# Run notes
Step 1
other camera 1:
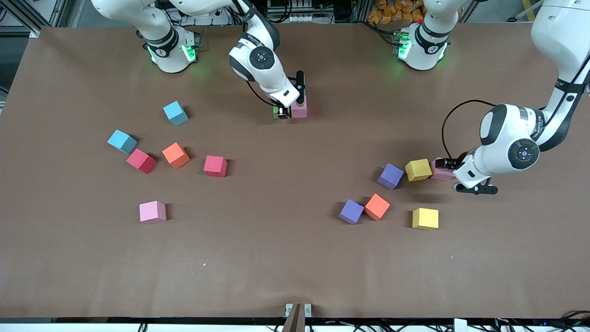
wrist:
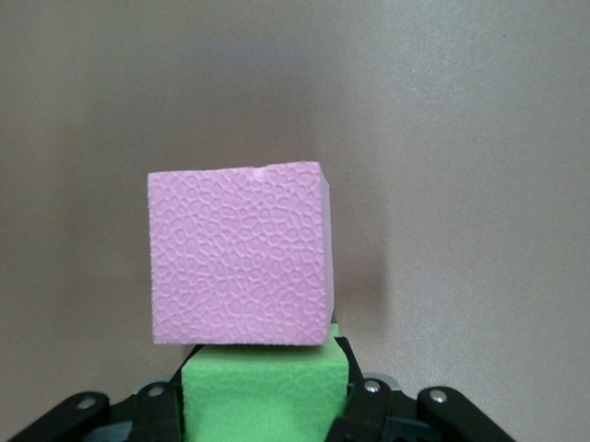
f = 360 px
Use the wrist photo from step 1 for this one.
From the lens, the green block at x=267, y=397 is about twelve centimetres away.
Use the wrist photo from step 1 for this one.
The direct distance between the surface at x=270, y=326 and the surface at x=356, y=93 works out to twelve centimetres.
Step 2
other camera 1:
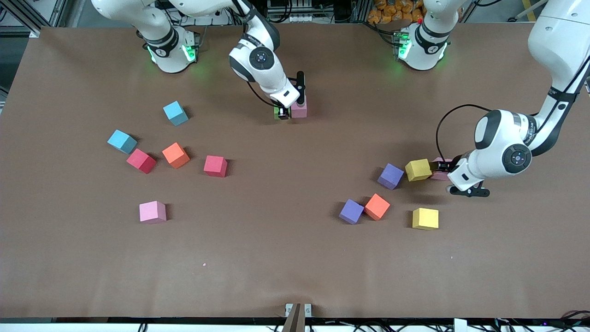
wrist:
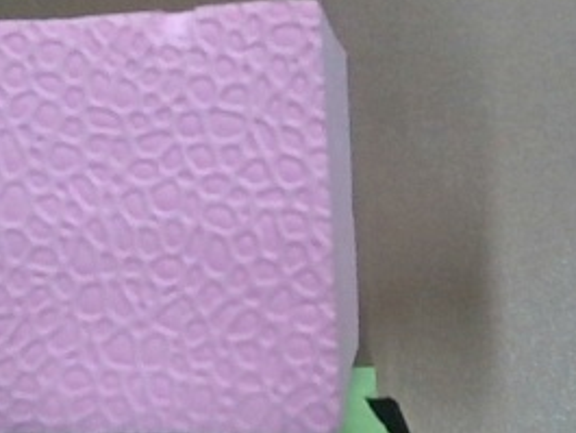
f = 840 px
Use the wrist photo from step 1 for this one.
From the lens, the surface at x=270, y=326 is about twelve centimetres away.
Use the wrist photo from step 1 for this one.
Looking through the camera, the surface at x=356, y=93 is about eighteen centimetres away.
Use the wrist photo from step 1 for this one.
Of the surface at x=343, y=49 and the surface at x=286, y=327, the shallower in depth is the surface at x=286, y=327.
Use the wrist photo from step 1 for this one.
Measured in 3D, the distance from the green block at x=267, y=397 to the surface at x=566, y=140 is seventeen centimetres.
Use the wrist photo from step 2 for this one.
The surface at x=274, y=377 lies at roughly twelve centimetres from the camera.
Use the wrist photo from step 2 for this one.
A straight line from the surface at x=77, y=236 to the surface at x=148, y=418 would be three centimetres long.
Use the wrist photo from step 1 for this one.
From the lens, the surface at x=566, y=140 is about seventeen centimetres away.
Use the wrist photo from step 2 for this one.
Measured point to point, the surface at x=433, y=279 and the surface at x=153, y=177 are eight centimetres apart.
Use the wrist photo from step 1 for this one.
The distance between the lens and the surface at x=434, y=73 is seventeen centimetres.
